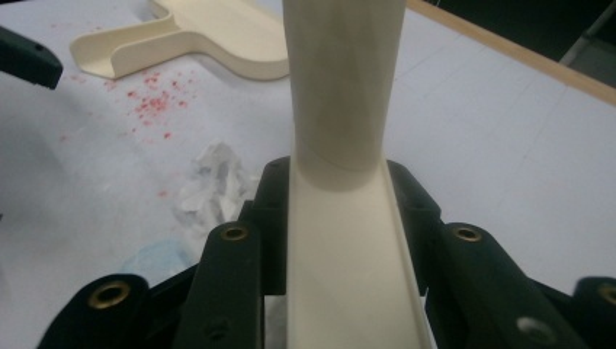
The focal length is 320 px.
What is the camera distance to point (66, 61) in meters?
0.230

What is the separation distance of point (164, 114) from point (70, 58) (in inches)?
3.73

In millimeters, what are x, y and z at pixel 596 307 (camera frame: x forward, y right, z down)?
(55, 51, 23)

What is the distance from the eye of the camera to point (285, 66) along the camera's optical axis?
246 mm

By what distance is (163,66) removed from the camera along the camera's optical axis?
24.4cm

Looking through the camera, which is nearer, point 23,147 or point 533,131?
point 23,147

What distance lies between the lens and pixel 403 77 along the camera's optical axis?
283 mm

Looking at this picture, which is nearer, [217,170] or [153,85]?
[217,170]

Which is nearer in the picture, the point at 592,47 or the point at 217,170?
the point at 217,170

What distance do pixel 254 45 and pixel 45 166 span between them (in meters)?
0.180

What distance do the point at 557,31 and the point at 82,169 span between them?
1691 millimetres

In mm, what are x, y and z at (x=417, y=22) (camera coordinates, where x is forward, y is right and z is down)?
(363, 127, -175)

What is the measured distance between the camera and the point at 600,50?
118.8 cm

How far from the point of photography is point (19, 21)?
0.252 meters

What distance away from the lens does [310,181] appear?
0.088m

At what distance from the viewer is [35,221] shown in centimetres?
15.3

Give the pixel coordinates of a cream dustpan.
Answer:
[211,34]
